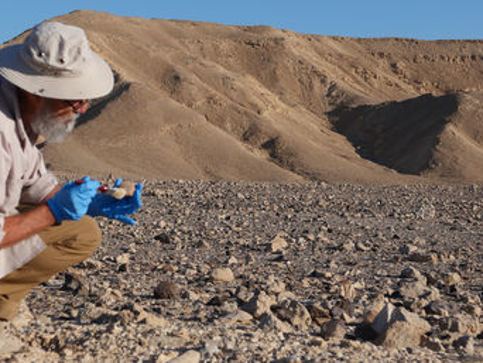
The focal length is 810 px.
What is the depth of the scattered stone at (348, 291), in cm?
579.3
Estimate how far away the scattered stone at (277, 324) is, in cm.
444.9
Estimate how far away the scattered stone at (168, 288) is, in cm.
546.7
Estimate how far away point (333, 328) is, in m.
4.316
